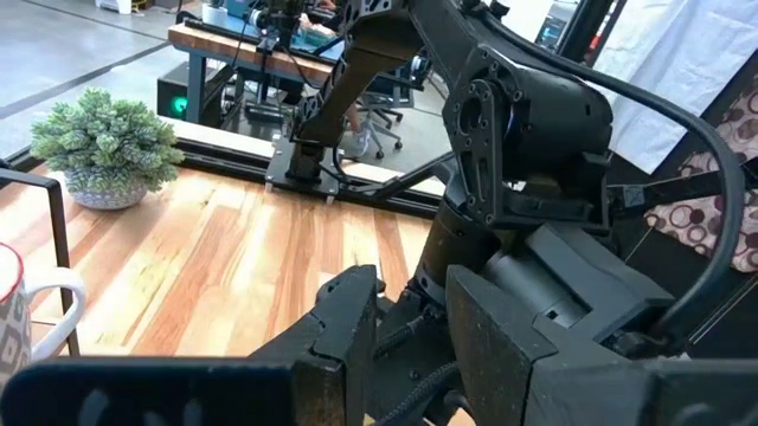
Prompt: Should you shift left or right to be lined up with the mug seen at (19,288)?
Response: Left

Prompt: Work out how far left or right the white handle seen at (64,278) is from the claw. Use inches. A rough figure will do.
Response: Left 8 in

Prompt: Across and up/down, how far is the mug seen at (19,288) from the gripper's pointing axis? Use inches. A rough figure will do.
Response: Left 8 in, down 2 in

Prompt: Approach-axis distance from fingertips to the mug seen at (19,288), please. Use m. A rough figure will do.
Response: 0.09 m

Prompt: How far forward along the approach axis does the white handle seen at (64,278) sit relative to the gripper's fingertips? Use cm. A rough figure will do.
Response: 11 cm

